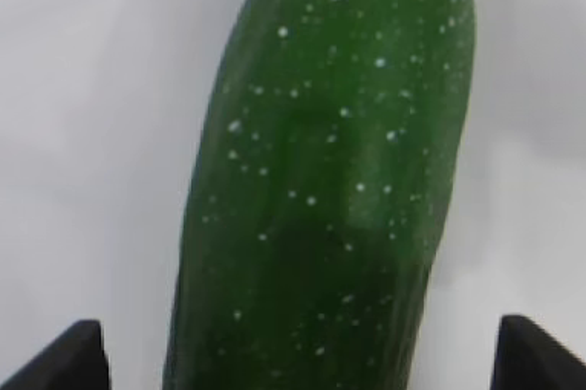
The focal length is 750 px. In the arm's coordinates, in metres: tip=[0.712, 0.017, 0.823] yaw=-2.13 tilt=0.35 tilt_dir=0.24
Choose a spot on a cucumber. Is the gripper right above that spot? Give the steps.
Cucumber: at (315, 257)
Where the gripper would land: (295, 369)
Offset right in the picture ≈ 0.003 m
Offset up in the picture ≈ 0.020 m
Picture right, in the arm's axes = (cos(yaw), sin(yaw)) = (cos(-2.13), sin(-2.13)) = (-0.531, -0.848)
Picture up, in the arm's axes = (-sin(yaw), cos(yaw)) = (0.848, -0.531)
Move = offset right * picture right + offset up * picture up = 0.003 * (-0.531, -0.848) + 0.020 * (0.848, -0.531) = (0.015, -0.013) m
Target = tip + move = (0.712, 0.017) + (0.015, -0.013) = (0.727, 0.004) m
Length of the move = sqrt(0.015^2 + (-0.013)^2) = 0.01985 m
Lined up (within 0.02 m)? 0.01985 < 0.02, so yes
